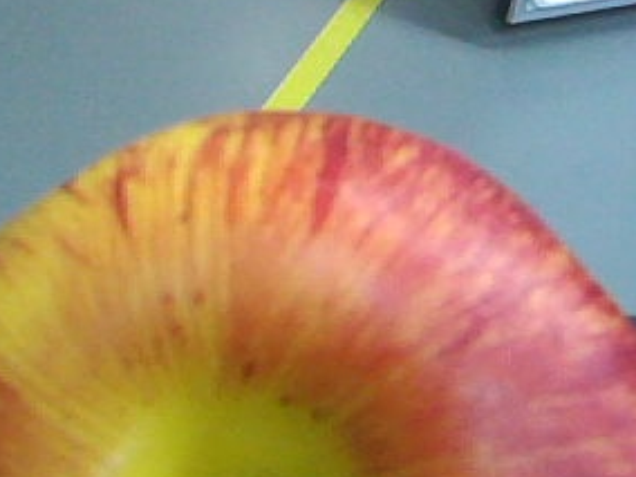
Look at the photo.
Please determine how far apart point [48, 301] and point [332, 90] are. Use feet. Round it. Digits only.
5

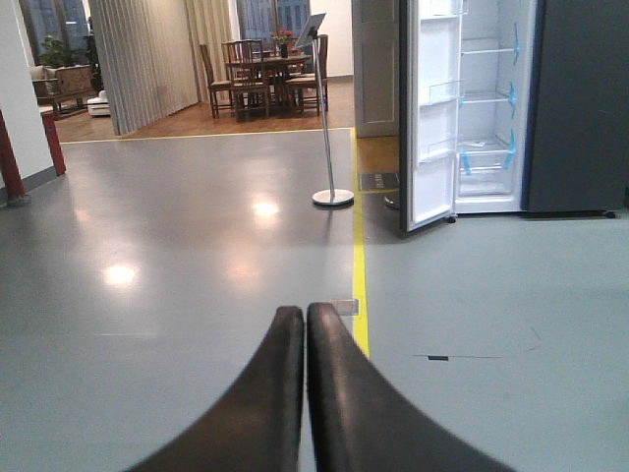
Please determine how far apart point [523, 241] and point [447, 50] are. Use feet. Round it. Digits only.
3

